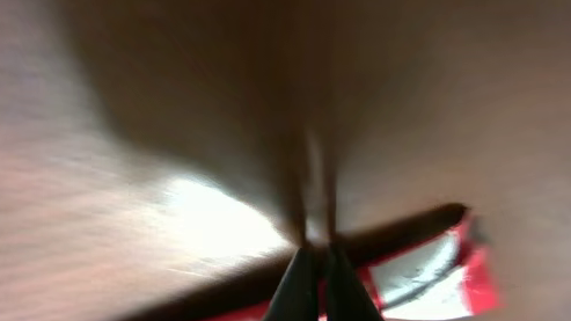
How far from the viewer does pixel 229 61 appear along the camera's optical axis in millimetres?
68

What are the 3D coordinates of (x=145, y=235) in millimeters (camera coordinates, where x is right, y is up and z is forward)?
(-33, -18, 92)

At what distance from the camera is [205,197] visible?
87mm

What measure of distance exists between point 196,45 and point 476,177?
7.7 centimetres

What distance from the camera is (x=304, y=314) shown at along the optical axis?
6.4 centimetres

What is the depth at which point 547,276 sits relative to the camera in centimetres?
13.6

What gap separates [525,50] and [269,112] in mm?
55

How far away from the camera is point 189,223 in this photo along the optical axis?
0.091 meters

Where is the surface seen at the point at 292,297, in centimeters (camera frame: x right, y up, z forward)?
(0.1, -2.5, 6.9)

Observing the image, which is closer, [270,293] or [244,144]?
[244,144]

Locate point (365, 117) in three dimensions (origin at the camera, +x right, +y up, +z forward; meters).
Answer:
(0.017, 0.009, 0.079)

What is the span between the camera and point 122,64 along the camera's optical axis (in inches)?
2.57

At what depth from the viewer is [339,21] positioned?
0.214ft

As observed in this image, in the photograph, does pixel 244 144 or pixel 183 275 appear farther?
pixel 183 275

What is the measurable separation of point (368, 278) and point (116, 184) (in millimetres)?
74

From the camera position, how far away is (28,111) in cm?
6.9

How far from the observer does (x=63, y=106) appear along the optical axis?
6.9 cm

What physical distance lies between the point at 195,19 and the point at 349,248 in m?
0.073

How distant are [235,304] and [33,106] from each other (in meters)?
0.076

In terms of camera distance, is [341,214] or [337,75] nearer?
[337,75]

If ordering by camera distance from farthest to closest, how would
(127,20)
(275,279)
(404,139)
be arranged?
(275,279), (404,139), (127,20)

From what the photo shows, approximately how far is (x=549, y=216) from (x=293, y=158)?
0.288 ft

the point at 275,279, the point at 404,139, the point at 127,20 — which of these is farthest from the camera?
the point at 275,279
